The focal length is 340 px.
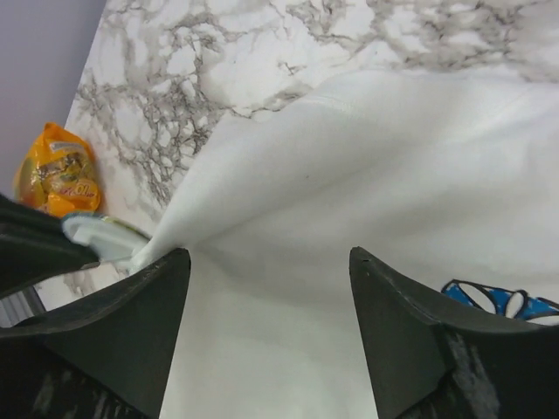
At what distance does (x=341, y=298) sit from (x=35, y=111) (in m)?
0.62

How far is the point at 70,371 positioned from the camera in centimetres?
6.7

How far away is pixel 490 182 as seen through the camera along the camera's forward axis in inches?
8.21

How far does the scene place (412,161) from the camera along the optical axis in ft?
0.77

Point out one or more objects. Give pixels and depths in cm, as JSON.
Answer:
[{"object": "orange snack packet", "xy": [55, 170], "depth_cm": 48.5}]

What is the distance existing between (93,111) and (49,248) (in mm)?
485

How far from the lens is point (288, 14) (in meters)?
0.33

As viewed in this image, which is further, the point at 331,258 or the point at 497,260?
the point at 331,258

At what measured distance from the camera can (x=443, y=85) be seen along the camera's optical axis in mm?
235

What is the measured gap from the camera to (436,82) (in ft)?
0.78

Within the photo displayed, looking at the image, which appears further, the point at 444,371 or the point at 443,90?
the point at 443,90

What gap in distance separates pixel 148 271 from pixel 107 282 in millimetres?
411

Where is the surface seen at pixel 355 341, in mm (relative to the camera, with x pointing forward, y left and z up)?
(255, -55, -97)

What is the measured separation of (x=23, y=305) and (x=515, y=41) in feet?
2.62

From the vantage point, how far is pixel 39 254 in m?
0.14

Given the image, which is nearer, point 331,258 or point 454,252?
point 454,252

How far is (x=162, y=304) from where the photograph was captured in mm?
117

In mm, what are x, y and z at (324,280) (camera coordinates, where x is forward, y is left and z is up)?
(270, -34, -55)
